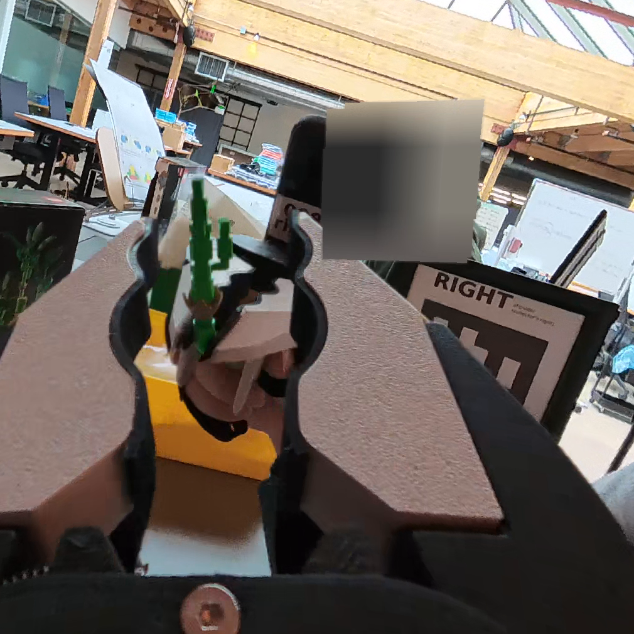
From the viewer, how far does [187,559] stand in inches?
18.84

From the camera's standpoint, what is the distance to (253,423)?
31.6 cm

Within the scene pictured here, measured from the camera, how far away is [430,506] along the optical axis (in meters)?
0.070

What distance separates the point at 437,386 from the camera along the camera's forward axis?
0.285ft

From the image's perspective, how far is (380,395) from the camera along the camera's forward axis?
0.084m

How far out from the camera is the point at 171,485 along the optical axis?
21.92 inches

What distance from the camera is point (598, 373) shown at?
189.90 inches

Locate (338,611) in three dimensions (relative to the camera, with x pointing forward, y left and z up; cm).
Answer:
(5.5, -0.1, -2.9)

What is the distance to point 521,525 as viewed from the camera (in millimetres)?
71

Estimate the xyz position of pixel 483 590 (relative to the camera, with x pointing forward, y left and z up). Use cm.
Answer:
(6.3, -1.7, -2.9)

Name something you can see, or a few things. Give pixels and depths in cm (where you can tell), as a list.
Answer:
- stalk (201, 268): 16.3 cm
- yellow bin (198, 432)
